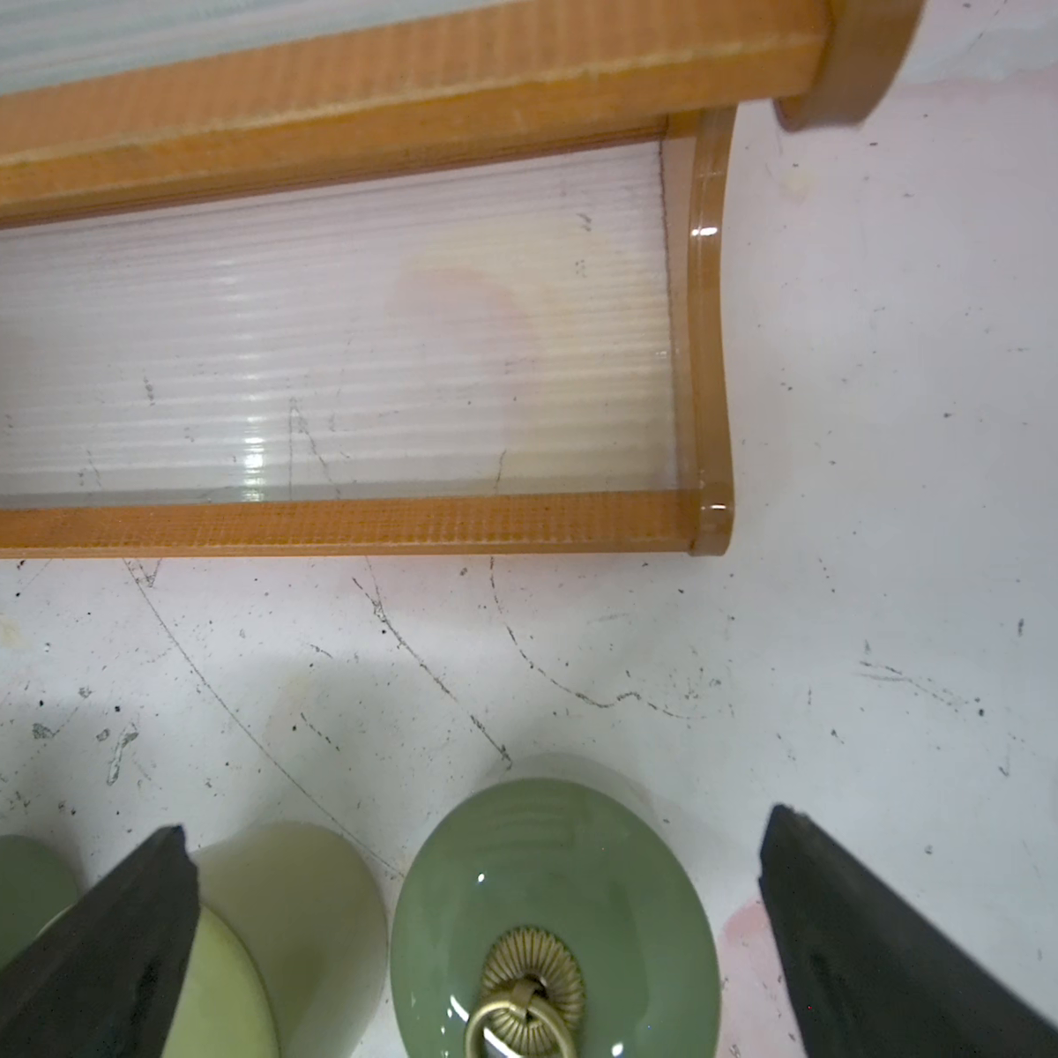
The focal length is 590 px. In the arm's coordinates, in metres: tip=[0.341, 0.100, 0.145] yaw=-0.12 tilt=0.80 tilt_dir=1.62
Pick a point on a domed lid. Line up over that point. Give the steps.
Domed lid: pixel (544, 857)
Where the gripper would land: (516, 808)
Offset right in the image ≈ 0.006 m
Offset up in the image ≈ -0.009 m
Image right, in the arm's axes = (cos(yaw), sin(yaw)) = (cos(-0.12), sin(-0.12)) = (0.993, -0.120)
Image up, in the arm's axes = (-sin(yaw), cos(yaw)) = (0.120, 0.993)
Move = offset right · image right + offset up · image up = 0.006 · (0.993, -0.120) + (-0.009) · (0.120, 0.993) = (0.005, -0.010) m
Goal = tip + move = (0.341, 0.100) + (0.005, -0.010) = (0.346, 0.090) m
Distance to move = √(0.005² + (-0.010)²) = 0.011 m
Lined up before the move (within 0.02 m)? 0.011 < 0.02, so yes
